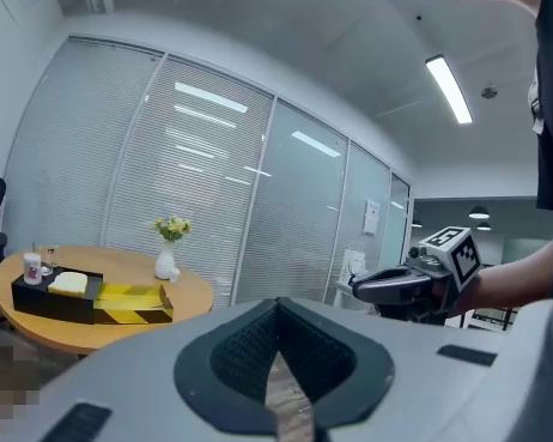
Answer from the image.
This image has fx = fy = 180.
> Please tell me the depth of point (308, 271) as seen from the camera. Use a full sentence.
In camera coordinates, point (308, 271) has a depth of 1.908m.
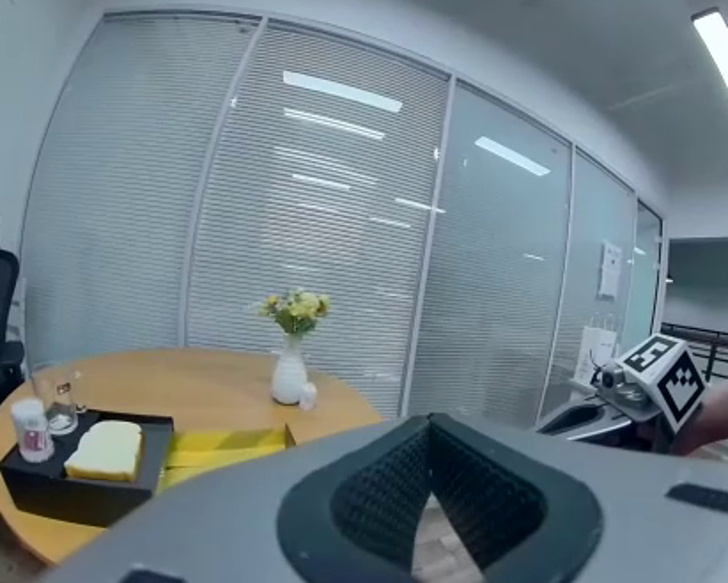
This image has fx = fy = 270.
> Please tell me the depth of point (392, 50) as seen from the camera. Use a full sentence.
In camera coordinates, point (392, 50) has a depth of 1.156m.
